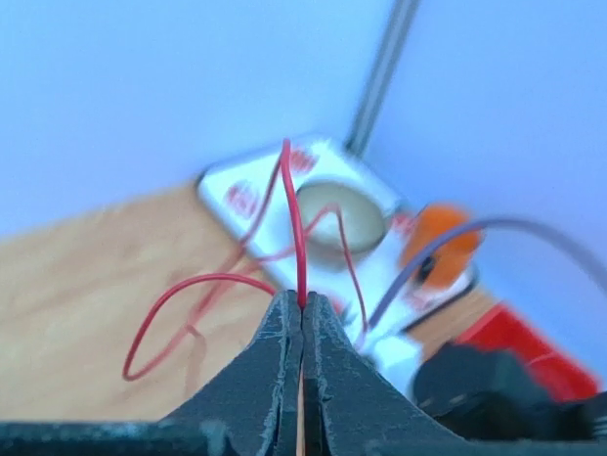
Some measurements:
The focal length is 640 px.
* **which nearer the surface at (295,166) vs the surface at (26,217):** The surface at (26,217)
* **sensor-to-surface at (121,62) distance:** 69.5 cm
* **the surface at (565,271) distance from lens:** 85.8 cm
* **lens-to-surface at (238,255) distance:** 79.6 cm
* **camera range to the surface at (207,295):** 74.3 cm
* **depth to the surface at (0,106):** 63.9 cm
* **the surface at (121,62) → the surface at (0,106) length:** 13.4 cm
